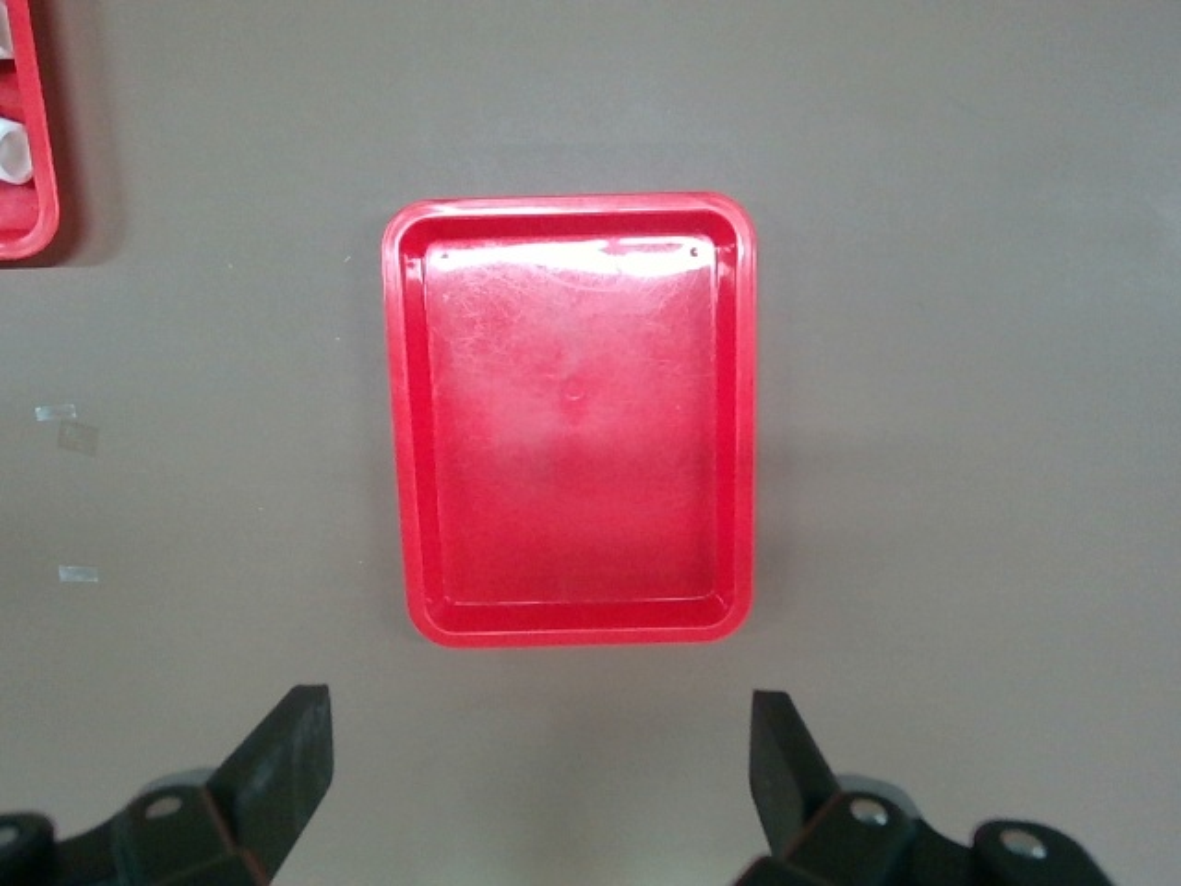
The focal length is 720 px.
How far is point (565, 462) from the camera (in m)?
0.56
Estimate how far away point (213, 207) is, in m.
0.53
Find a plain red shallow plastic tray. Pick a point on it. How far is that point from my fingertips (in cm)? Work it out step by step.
Where the fingertips would meet: at (548, 706), depth ≈ 16.4 cm
Plain red shallow plastic tray: at (572, 333), depth ≈ 54.0 cm
Ahead = object depth - fingertip depth = 54.0 - 16.4 = 37.6 cm
Right of the fingertips ≈ -0.6 cm
Down from the fingertips ≈ -14.5 cm
Straight-line distance = sqrt(ahead^2 + right^2 + down^2) = sqrt(37.6^2 + (-0.6)^2 + (-14.5)^2) = 40.3 cm
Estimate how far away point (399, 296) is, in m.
0.51
